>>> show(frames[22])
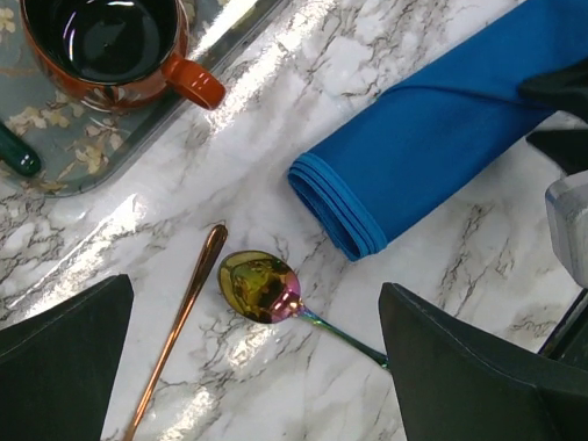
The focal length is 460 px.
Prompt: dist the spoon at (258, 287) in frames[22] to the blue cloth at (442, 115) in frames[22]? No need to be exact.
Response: Around 6 inches, point to point.

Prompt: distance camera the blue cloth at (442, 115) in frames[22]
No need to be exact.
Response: Somewhere near 12 inches.

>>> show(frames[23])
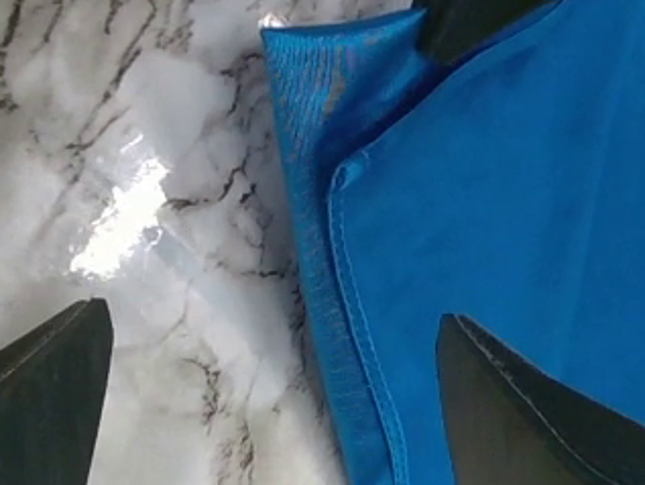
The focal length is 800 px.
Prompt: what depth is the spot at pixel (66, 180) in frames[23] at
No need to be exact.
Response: 7 inches.

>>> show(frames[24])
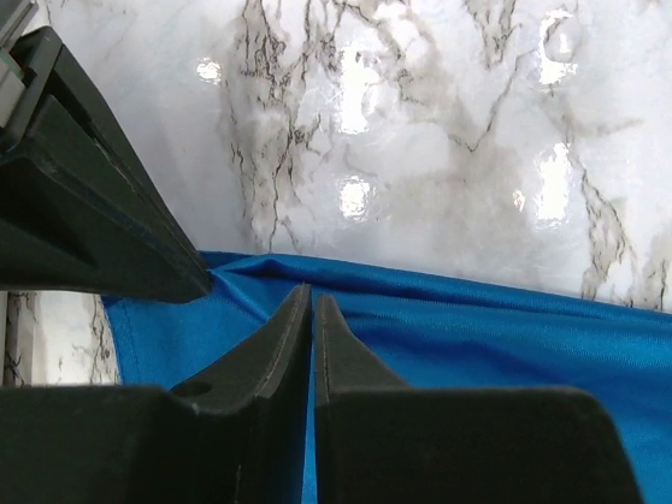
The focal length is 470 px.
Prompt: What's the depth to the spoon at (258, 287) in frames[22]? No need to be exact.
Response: It's about 10 inches away.

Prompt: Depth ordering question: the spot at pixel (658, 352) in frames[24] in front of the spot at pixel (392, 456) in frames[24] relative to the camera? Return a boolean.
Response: False

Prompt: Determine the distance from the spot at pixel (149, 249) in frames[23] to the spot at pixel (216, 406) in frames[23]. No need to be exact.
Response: ~2 inches

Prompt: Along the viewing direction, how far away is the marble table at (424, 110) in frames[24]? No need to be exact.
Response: Somewhere near 7 inches.

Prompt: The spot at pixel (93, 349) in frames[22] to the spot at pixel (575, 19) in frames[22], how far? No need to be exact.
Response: Roughly 14 inches in a straight line.

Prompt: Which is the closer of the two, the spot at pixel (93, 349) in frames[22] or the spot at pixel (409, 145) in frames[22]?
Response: Closer: the spot at pixel (93, 349) in frames[22]

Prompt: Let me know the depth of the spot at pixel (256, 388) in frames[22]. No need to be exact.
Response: Somewhere near 12 inches.

